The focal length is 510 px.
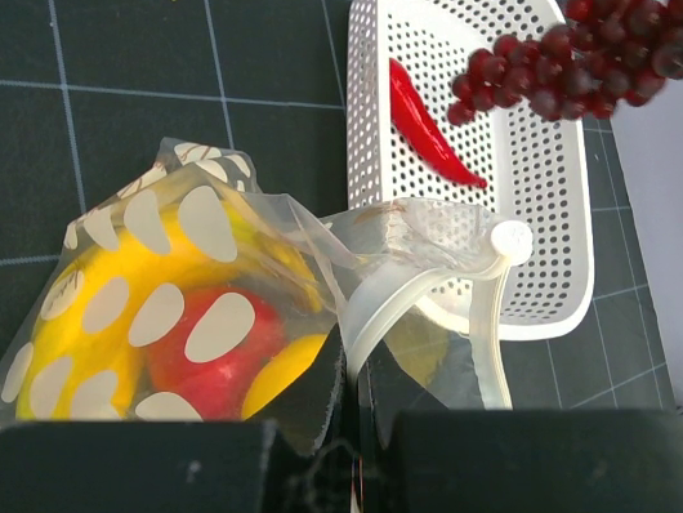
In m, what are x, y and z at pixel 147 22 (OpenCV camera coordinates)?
(-0.136, -0.164, 0.366)

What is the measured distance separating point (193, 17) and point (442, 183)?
0.251 meters

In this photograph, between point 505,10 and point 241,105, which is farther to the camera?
point 505,10

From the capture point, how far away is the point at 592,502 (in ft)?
0.097

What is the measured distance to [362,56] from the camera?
1.344 feet

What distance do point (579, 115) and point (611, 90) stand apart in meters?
0.032

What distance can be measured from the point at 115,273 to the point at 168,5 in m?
0.230

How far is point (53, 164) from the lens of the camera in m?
0.316

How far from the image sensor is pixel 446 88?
0.511m

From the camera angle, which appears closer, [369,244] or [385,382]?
[385,382]

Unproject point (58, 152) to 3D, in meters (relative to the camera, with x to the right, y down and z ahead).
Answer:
(-0.173, -0.063, 0.319)

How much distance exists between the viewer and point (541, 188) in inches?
19.42

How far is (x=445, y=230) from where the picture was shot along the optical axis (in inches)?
7.00

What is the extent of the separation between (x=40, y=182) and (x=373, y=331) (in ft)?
0.897

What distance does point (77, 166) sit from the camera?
1.059 ft

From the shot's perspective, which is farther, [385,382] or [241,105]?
[241,105]

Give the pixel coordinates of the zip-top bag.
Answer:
(199, 315)

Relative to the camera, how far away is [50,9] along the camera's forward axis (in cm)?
33.4
